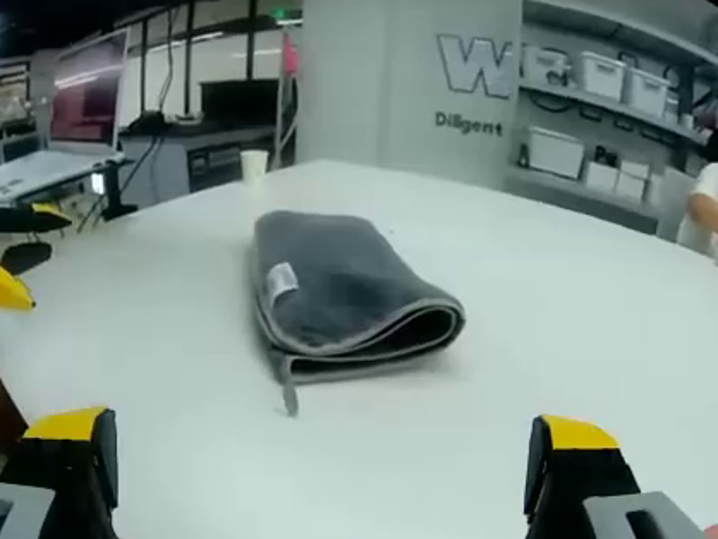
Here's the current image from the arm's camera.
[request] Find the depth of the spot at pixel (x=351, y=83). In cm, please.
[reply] 260.4 centimetres
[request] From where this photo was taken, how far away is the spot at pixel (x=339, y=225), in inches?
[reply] 21.9 inches
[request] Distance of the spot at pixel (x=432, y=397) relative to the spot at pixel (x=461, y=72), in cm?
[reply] 274.1 centimetres
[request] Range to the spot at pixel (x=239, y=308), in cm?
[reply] 38.9 centimetres
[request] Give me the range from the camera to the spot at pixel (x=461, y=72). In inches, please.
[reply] 94.7 inches
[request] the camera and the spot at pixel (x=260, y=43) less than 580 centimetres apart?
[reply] yes
